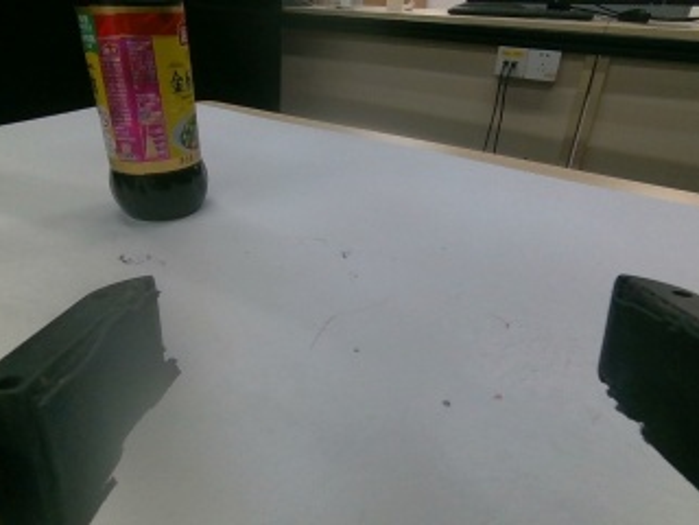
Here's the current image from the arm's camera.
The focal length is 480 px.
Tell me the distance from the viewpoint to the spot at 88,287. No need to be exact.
It's about 25 cm away.
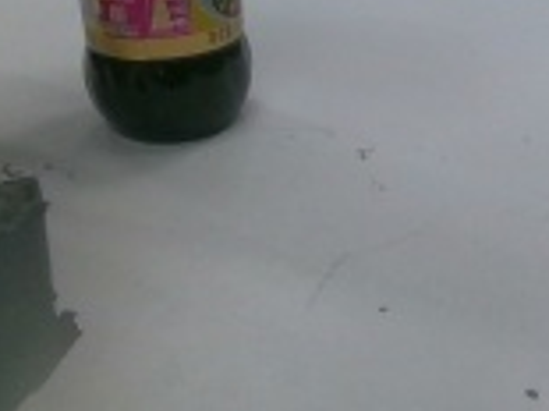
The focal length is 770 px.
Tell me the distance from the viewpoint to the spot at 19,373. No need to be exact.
It's about 8 cm away.
